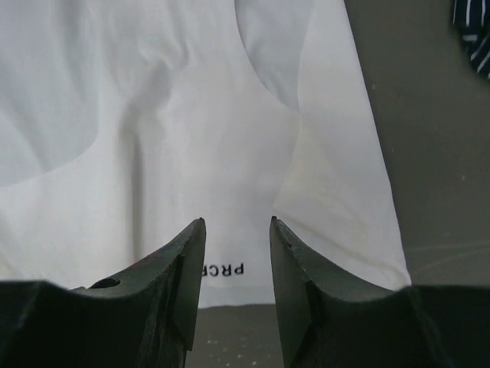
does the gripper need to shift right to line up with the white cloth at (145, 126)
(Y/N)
N.
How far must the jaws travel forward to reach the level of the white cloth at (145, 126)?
Depth-wise, along the approach, the white cloth at (145, 126) lies in front of the fingers by 60 mm.
